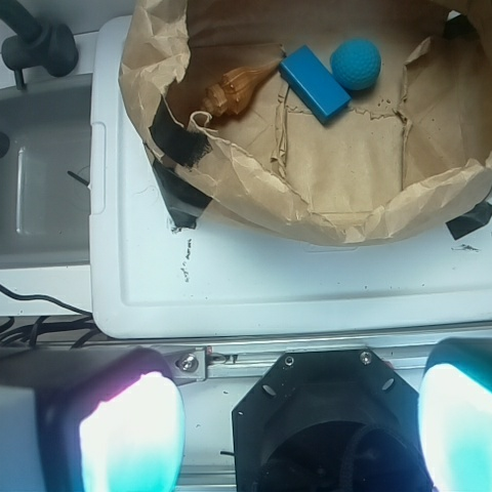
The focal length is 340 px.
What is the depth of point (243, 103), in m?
0.274
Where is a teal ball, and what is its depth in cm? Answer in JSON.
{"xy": [355, 64], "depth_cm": 25.7}
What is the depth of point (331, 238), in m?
0.167
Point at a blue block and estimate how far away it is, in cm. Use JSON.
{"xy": [314, 83], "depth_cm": 27.4}
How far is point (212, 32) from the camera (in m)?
0.285
